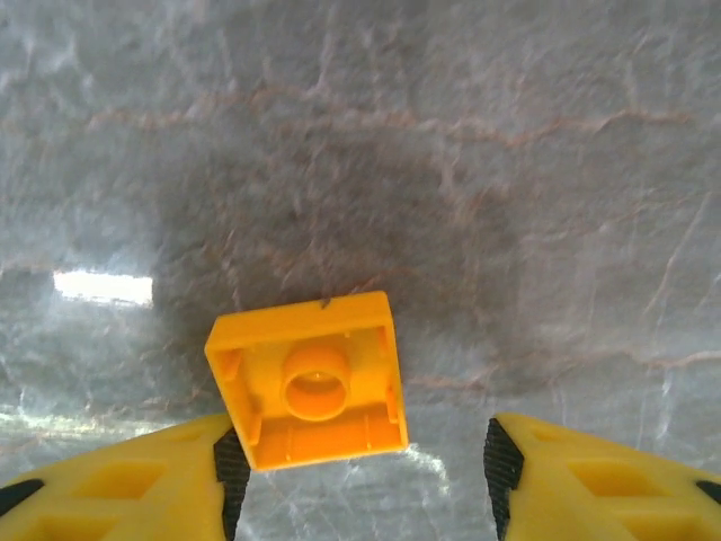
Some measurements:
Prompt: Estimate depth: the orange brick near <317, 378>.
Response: 85 mm.

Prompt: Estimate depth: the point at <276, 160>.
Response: 74 mm.

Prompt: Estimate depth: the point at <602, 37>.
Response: 69 mm.

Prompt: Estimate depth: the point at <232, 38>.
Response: 65 mm.

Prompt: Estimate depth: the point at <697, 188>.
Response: 82 mm.

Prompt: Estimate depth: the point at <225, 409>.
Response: 98 mm.

